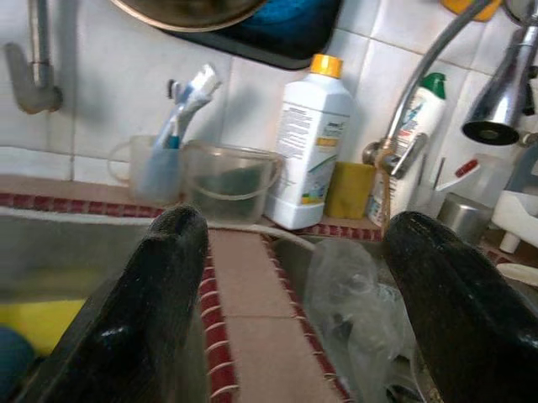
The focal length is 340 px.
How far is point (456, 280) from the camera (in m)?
0.069
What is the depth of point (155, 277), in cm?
6.5
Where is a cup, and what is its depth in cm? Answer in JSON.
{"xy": [154, 180], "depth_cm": 42.5}
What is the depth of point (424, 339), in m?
0.079
